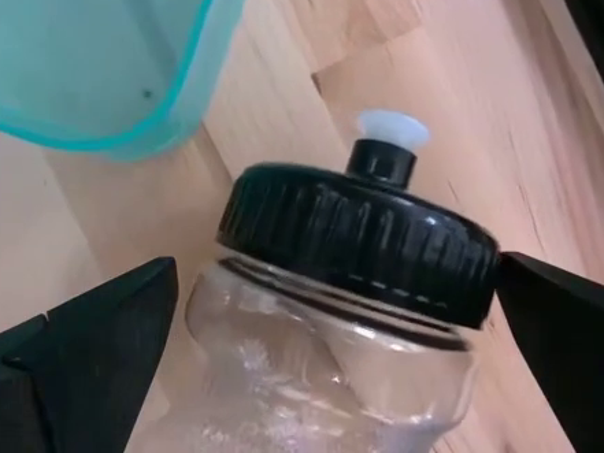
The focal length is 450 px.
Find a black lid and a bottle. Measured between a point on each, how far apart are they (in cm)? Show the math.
Black lid: pixel (337, 226), depth ≈ 9.1 cm
Bottle: pixel (340, 303), depth ≈ 9.3 cm
Offset across the image ≈ 1.6 cm
Depth offset = 9.3 - 9.1 = 0.2 cm
Distance = √(offset across the image² + depth offset²) = √(1.6² + 0.2²) = 1.6 cm
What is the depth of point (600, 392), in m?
0.075
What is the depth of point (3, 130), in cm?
13.7
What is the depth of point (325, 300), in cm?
9.3
